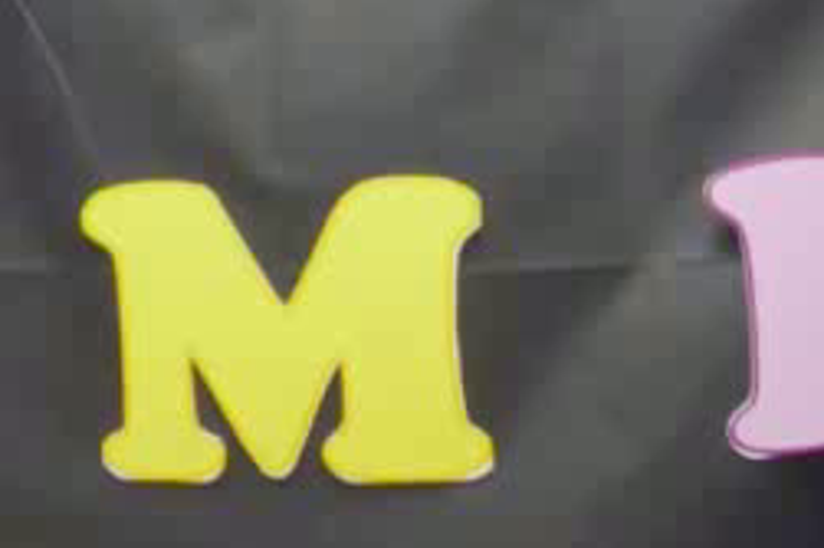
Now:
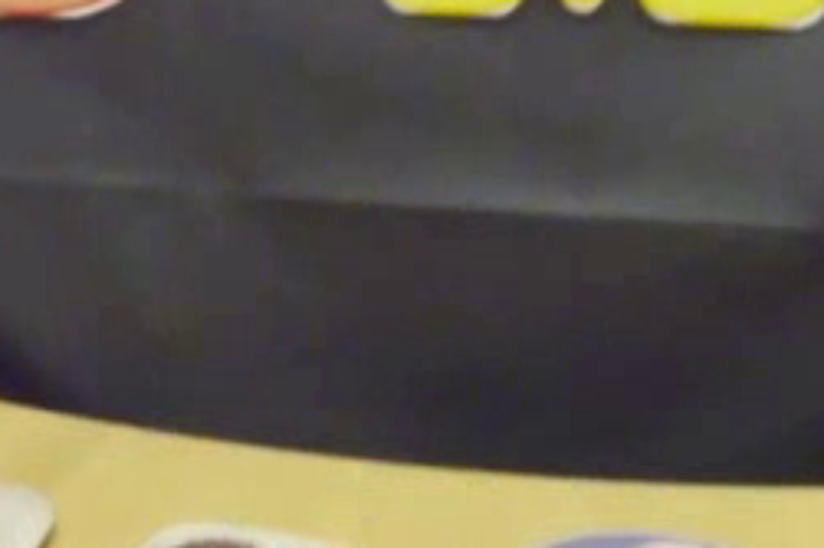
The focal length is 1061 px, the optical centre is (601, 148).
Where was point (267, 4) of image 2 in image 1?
[9, 466]
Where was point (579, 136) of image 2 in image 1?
out of view
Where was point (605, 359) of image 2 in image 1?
out of view
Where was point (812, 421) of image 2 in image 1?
out of view
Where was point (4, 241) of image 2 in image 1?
out of view
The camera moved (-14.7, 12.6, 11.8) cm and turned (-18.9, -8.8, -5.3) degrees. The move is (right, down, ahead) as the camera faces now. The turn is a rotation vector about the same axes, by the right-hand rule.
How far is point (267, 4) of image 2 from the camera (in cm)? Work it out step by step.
Same point in image 1: (9, 466)
Lens distortion: too large to triangulate
Depth by eye ≈ 80.5 cm
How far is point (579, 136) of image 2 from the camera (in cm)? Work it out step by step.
Same point in image 1: out of view, so can't triangulate
Depth by eye ≈ 82.8 cm
